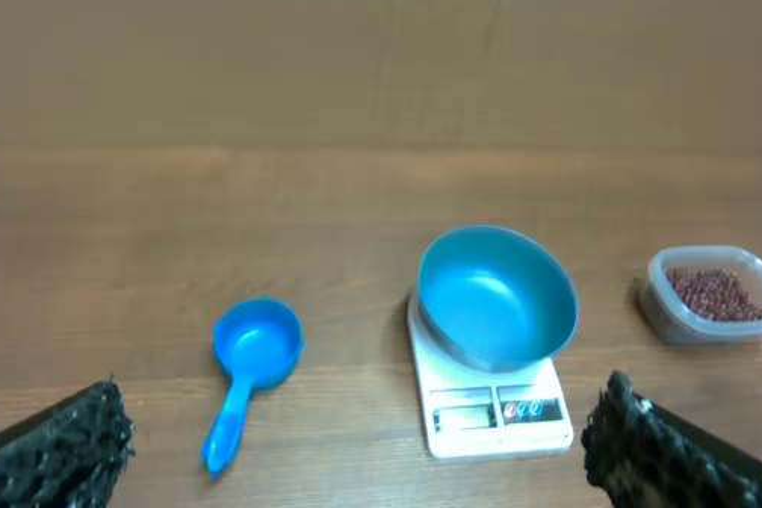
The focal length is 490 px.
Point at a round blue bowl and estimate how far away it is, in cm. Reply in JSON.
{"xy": [496, 294], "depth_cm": 58.0}
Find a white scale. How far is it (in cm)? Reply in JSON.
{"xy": [493, 411], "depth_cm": 50.9}
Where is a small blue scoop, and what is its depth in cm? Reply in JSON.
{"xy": [257, 336], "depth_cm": 54.0}
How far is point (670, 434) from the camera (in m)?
0.076
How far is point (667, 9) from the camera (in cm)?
67.3
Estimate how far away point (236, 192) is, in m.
0.688
